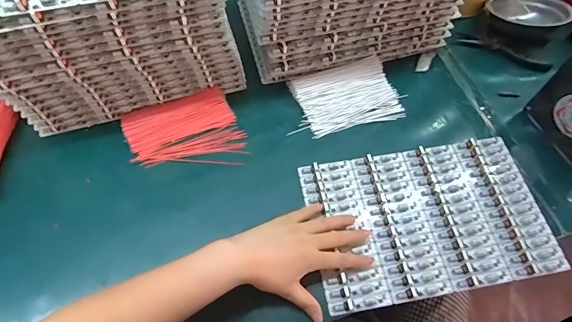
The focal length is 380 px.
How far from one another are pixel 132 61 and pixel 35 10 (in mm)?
113

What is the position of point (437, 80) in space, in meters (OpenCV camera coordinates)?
(0.242, -0.129, 0.607)

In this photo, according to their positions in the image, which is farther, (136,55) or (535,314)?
(535,314)

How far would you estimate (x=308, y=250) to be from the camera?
0.44 m

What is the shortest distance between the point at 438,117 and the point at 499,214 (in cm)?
16.9

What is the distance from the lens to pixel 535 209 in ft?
1.64

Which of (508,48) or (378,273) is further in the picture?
(508,48)

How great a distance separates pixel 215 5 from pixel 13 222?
367mm

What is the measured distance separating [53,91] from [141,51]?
126 mm

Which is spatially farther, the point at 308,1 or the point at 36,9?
the point at 308,1

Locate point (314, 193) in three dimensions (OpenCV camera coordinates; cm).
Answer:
(3.7, 4.3, 50.6)

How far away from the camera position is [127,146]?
1.761 ft

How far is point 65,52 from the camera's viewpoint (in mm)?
446

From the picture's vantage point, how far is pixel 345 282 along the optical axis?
1.457ft

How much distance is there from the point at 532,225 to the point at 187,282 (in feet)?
1.42

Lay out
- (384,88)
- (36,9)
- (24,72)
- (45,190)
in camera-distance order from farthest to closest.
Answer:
1. (384,88)
2. (45,190)
3. (24,72)
4. (36,9)

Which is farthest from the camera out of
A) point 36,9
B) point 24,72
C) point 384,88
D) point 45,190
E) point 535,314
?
point 535,314

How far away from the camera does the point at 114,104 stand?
1.761 feet

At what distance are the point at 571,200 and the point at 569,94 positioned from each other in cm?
14.4

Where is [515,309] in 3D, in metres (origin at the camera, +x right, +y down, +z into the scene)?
(0.535, 0.346, 0.879)

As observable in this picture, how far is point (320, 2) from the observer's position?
19.07 inches

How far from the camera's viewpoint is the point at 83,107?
523 mm

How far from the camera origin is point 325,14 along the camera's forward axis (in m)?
0.51
